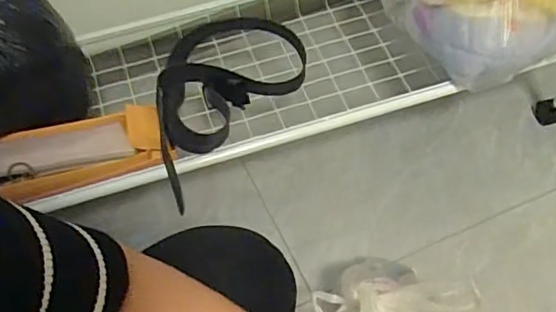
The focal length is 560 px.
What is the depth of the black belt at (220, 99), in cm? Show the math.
Edge pixels: (300, 38), (168, 180)
Real size ~ 28.7 cm
Apparent size = sqrt((300 - 168)**2 + (180 - 38)**2) = 194 px
Depth = focal length * real size / apparent size = 560 * 28.7 / 194 = 82.8 cm
